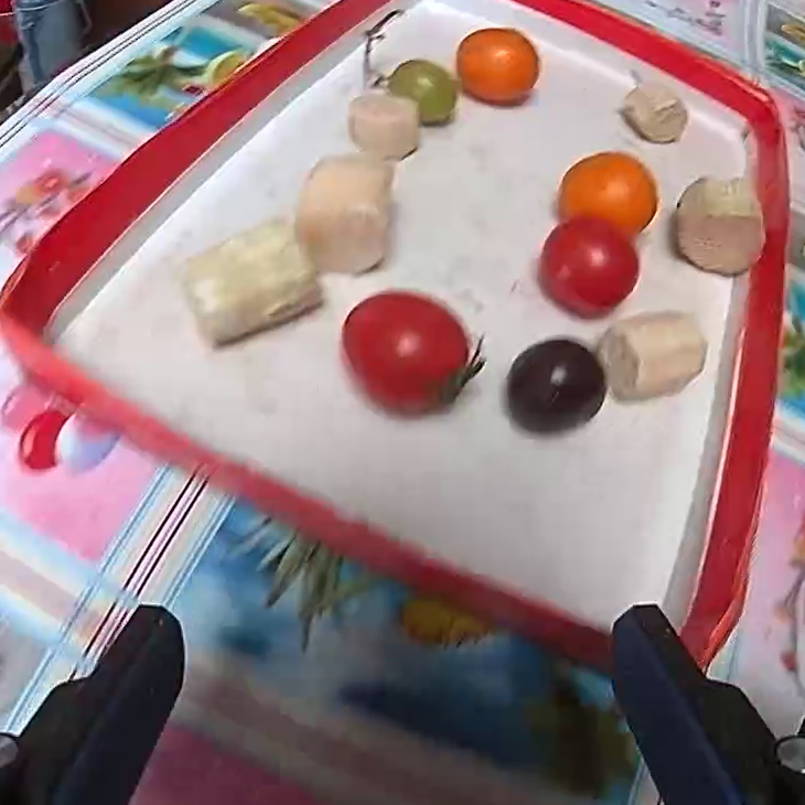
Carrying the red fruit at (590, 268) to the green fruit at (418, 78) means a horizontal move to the left in the frame.
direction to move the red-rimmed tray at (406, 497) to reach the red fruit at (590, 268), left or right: right
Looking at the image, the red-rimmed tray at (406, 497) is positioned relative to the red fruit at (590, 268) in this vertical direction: down.
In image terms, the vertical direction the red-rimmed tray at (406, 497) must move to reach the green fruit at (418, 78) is up.
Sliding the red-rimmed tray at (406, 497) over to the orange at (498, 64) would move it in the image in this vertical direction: up.
